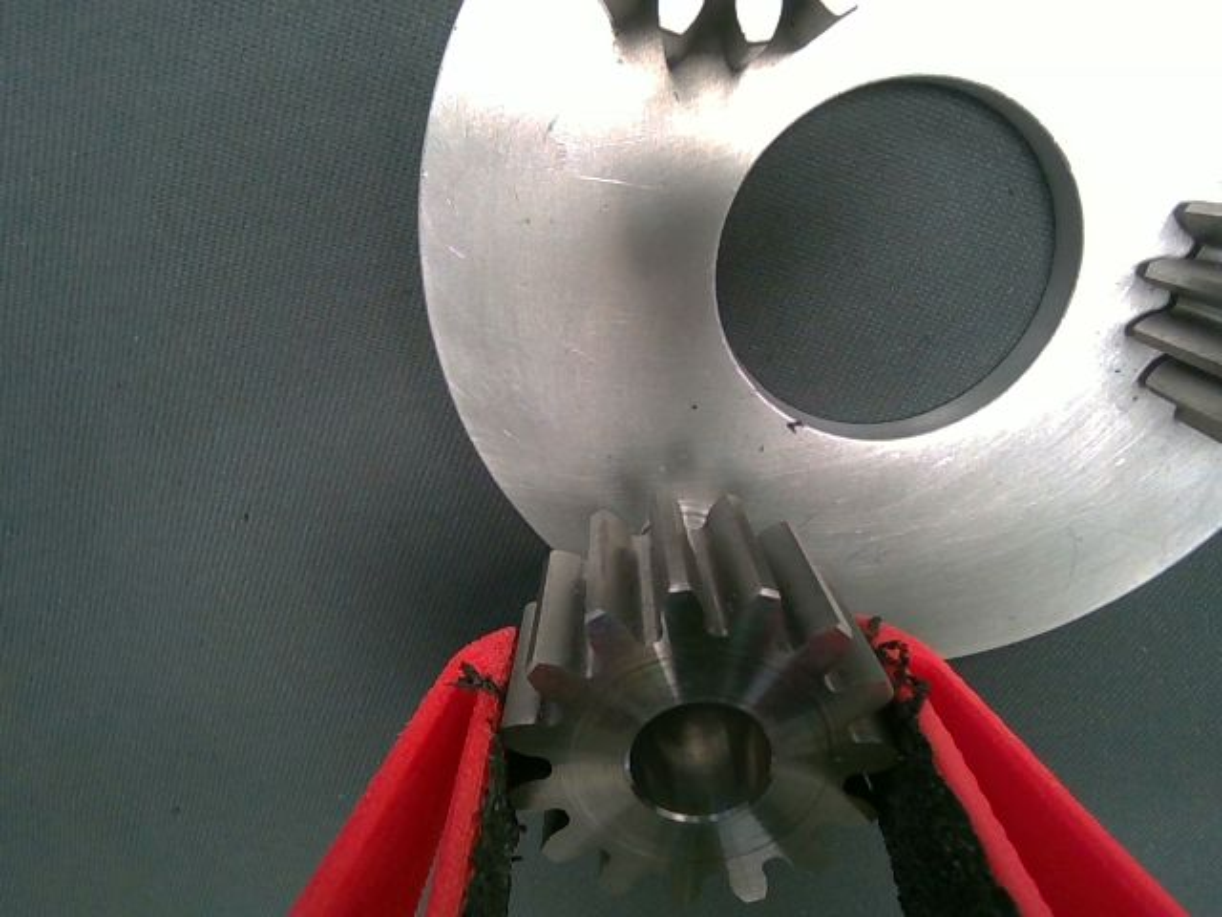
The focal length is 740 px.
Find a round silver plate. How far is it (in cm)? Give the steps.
Location: (573, 344)
Edges: (432, 328), (1144, 328)
Size in the image = 1144 - 432 = 712 px
Physical size: about 10.3 cm
Distance = focal length * physical size / size in the image = 740 * 10.3 / 712 = 10.7 cm
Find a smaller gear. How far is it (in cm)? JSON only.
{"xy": [690, 749], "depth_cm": 8.1}
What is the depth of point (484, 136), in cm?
9.9
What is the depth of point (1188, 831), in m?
0.151
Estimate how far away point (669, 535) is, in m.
0.085
